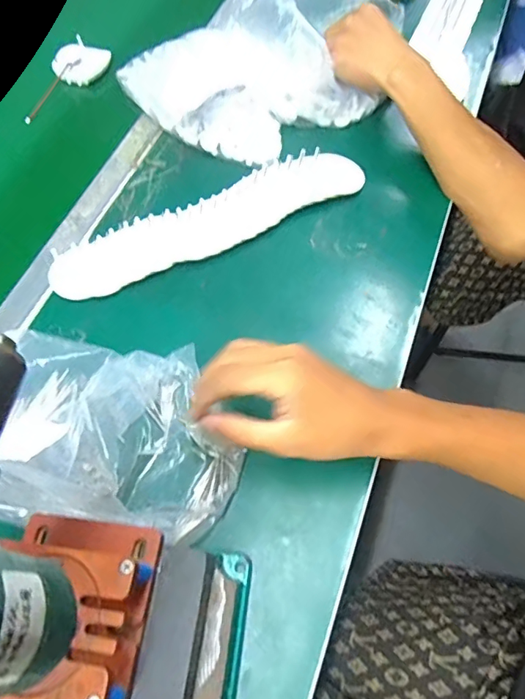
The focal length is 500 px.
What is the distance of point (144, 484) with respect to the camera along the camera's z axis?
0.386 meters

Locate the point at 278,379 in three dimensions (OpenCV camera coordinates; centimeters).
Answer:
(1.0, 2.0, 31.9)

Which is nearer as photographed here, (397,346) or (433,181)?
(397,346)

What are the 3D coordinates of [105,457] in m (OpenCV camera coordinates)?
(-0.127, 0.087, 0.400)

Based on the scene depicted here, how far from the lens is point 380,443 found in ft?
1.097

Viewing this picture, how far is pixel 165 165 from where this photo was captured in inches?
22.14

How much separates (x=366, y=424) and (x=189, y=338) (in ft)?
0.633

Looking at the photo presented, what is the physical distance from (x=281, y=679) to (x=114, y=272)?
0.363 metres

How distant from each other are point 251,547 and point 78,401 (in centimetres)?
18.8

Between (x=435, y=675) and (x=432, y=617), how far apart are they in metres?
0.049

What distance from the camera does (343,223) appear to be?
0.497m

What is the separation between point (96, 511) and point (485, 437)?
288mm

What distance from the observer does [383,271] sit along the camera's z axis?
1.540 ft

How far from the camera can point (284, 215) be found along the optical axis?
1.641 ft

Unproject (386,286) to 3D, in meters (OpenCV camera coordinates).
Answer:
(0.115, -0.058, 0.461)

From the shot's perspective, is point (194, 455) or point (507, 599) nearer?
point (194, 455)

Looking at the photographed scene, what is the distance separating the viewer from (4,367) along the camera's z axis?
0.617 ft

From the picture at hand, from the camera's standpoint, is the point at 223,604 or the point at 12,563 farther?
the point at 223,604

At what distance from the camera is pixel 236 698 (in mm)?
315

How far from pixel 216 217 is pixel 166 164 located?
132mm

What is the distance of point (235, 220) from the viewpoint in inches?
19.15

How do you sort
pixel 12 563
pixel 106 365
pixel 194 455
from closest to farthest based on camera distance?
pixel 12 563, pixel 194 455, pixel 106 365

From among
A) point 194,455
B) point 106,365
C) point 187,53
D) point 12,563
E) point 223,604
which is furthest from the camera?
point 187,53
